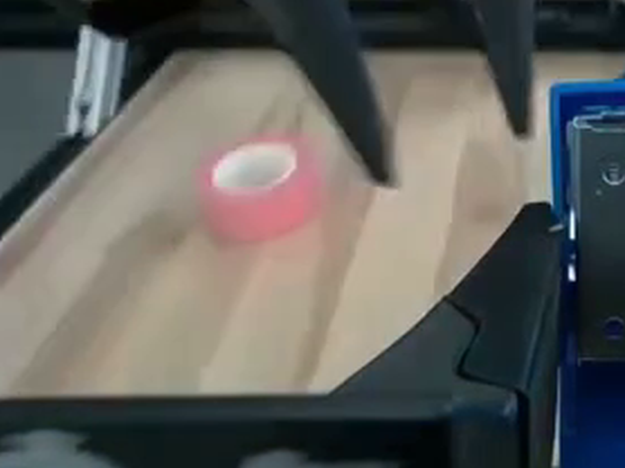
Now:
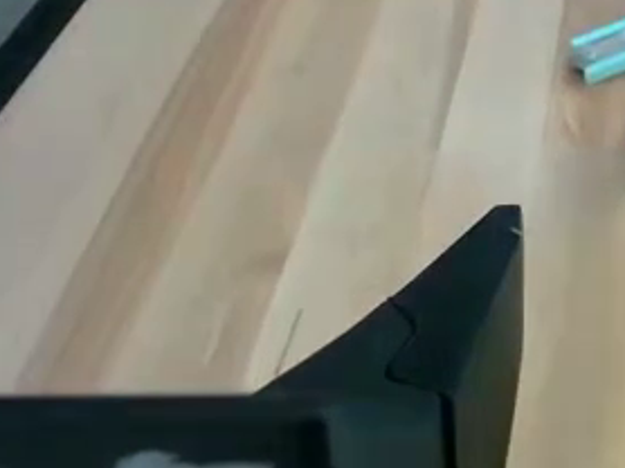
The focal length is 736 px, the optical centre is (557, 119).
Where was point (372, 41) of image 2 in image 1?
[209, 370]
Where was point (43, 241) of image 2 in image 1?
out of view
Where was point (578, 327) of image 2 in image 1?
out of view
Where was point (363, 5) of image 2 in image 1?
[205, 326]
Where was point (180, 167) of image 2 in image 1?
out of view
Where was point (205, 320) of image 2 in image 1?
out of view
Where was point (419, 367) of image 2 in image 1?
on the gripper
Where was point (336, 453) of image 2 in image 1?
on the gripper
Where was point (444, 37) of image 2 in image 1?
[293, 352]
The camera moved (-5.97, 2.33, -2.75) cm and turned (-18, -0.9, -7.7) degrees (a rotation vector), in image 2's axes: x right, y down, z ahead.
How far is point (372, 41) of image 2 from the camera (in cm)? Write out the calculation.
Same point in image 1: (209, 370)
Lens distortion: small
With the camera's turn undone = (209, 370) rotated by (18, 0.9, 7.7) degrees = (224, 85)
Shift in x = 224 − 372 = -148 px
Pixels from centre = 224 − 557 = -333 px
Depth = (focal length × move right − pixels from centre × move ahead) / shift = (736 × (-5.97) − (-333) × (-2.75)) / (-148) = (-4393.92 − 915.75) / (-148) = -5309.67 / (-148) = 35.9 cm
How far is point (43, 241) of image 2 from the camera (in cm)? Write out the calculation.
Same point in image 1: out of view, so can't triangulate
Depth ≈ 27.6 cm
